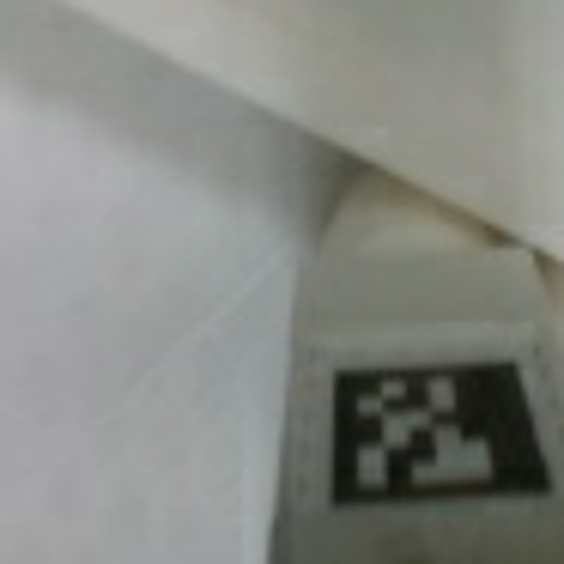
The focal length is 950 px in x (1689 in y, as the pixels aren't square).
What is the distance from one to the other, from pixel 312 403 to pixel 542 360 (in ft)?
0.07

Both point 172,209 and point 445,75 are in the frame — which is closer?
point 445,75

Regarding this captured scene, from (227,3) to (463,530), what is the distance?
0.06 m

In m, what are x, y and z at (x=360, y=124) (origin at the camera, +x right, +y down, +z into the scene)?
(0.010, -0.012, 0.124)

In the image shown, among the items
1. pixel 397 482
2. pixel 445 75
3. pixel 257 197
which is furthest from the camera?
pixel 257 197

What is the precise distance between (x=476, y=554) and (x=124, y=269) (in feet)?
0.32

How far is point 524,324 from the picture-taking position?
9.5 centimetres

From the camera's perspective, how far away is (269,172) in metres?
0.15

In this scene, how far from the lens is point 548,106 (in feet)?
0.40

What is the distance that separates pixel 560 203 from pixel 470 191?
0.47 inches

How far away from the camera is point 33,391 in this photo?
0.17 metres

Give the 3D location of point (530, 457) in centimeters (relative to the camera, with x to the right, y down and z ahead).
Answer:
(2.1, 0.8, 8.0)

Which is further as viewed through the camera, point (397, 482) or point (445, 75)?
point (445, 75)

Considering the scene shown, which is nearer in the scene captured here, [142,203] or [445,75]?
[445,75]

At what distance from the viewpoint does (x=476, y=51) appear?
12.0 centimetres

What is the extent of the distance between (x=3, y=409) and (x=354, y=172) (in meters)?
0.06

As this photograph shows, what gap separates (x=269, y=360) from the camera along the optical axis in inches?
6.28

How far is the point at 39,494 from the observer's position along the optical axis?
0.17 metres

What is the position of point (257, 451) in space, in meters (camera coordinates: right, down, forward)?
(-0.004, 0.016, 0.163)

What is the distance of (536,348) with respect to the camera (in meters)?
0.09

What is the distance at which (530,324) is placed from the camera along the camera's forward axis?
0.311 ft

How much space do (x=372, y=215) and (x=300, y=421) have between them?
47mm

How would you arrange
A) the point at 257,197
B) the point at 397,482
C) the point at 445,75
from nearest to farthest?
the point at 397,482, the point at 445,75, the point at 257,197
